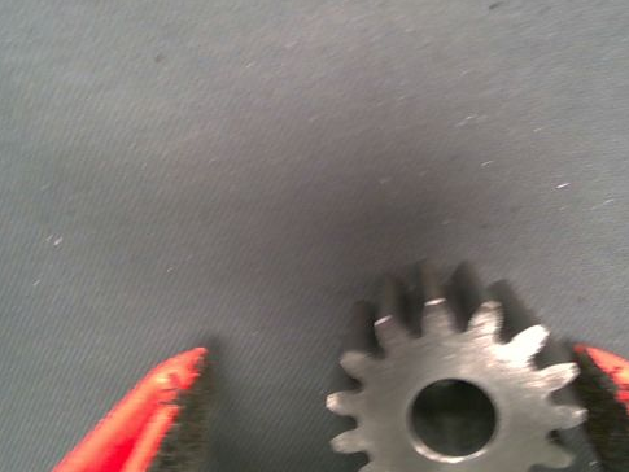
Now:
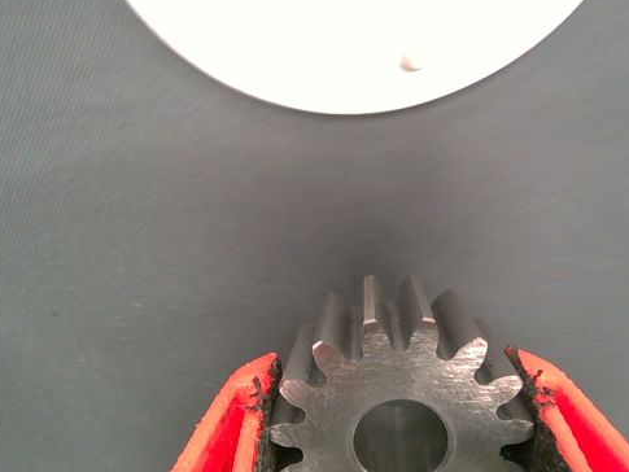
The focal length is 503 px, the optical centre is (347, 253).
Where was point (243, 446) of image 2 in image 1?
on the gripper
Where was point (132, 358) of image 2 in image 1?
[252, 125]
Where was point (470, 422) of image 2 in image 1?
moved
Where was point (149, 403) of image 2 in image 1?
[268, 198]
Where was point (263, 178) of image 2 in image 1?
out of view
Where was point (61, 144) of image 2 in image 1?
out of view
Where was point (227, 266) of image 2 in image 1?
out of view
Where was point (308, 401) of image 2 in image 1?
moved
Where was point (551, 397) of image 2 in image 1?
on the gripper
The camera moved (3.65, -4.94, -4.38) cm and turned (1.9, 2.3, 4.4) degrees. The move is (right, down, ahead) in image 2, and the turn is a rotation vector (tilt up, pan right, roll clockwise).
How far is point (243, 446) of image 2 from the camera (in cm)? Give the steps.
Match in image 1: it moves with the camera, so can't triangulate
Estimated depth ≈ 6.9 cm
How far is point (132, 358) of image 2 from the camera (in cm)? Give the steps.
Match in image 1: (252, 125)
Lens distortion: small
Without the rotation = (252, 125) rotated by (-1.9, -2.3, -4.4) degrees = (223, 150)
Shift in y = 150 - 358 = -208 px
Pixels from centre = 150 - 253 = -103 px
Depth = (focal length * move down - pixels from centre * move ahead) / shift = (503 * (-4.94) - (-103) * (-4.38)) / (-208) = (-2484.82 - 451.14) / (-208) = -2935.96 / (-208) = 14.1 cm
